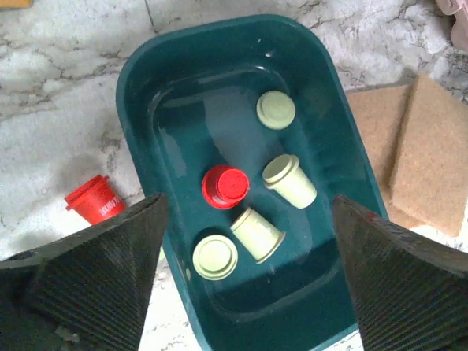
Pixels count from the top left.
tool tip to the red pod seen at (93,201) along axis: 3.7cm
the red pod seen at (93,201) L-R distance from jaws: left 10.6cm
